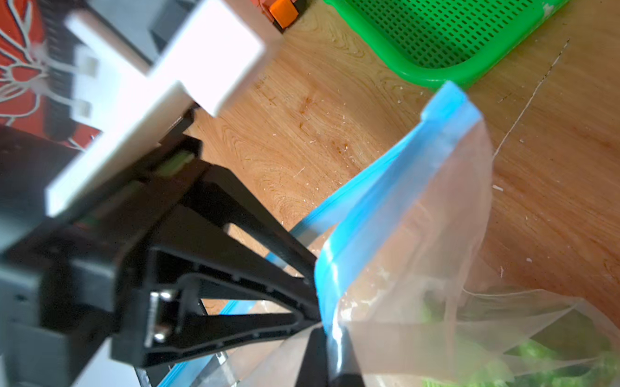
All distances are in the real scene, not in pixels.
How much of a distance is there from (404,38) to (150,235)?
1.282ft

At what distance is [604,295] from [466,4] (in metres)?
0.324

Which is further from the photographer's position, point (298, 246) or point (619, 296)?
point (619, 296)

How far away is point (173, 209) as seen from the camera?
127mm

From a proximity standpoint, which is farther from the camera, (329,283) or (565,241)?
(565,241)

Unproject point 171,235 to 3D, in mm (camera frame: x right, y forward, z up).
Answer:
(-51, 121, -14)

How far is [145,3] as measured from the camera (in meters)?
0.083

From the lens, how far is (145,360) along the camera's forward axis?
13.5 centimetres

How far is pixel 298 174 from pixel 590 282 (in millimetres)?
322

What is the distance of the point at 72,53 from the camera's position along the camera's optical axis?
9.8 cm

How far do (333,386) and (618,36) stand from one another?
1.364ft

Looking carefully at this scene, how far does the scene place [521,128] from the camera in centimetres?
30.9

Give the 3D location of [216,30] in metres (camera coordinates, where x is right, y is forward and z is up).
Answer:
(-0.025, 0.083, 0.041)

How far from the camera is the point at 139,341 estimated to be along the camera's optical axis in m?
0.130

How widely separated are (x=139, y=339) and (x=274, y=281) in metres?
0.054

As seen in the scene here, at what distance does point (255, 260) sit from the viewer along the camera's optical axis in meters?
0.136

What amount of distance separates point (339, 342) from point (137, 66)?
3.56 inches

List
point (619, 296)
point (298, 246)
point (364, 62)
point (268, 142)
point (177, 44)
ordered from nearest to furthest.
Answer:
point (177, 44) → point (298, 246) → point (619, 296) → point (364, 62) → point (268, 142)

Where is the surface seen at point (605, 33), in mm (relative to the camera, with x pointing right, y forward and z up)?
(304, 289, 153)

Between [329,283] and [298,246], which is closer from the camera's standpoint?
[329,283]

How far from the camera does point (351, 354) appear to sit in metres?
0.083

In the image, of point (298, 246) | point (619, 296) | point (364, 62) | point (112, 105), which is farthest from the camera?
point (364, 62)

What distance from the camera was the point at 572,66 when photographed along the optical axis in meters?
0.297
